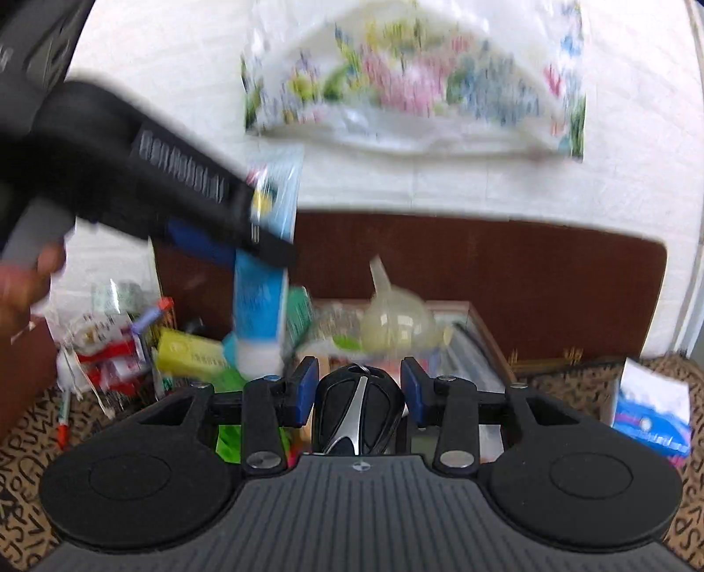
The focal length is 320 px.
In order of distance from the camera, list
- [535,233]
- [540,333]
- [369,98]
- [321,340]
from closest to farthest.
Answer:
[321,340] < [369,98] < [535,233] < [540,333]

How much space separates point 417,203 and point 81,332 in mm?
502

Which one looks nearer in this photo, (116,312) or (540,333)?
(116,312)

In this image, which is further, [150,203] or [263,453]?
[150,203]

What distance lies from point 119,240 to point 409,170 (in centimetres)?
46.7

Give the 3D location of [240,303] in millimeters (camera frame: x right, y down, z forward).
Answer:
(-69, 11, 180)

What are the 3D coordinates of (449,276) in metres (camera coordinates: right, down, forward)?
(0.118, -0.010, 0.430)

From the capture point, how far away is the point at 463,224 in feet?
1.334

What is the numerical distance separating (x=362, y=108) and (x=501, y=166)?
20.4cm

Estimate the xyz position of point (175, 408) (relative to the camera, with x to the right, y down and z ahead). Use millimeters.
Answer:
(-50, 33, 74)

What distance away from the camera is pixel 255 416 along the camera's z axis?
2.85 inches

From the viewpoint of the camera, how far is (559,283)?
0.429m

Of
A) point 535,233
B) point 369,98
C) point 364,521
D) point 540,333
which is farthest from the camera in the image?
point 540,333

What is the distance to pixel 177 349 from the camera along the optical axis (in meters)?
0.385

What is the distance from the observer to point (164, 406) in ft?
0.234

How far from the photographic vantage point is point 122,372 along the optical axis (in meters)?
0.359

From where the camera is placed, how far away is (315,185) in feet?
1.360

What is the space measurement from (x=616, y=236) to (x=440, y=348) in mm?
369

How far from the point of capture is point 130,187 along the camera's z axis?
0.237 feet

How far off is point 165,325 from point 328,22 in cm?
44.4

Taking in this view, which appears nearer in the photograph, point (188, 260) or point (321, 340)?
point (321, 340)

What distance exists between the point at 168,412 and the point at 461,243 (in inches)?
15.67

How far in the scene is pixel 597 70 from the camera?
340 millimetres
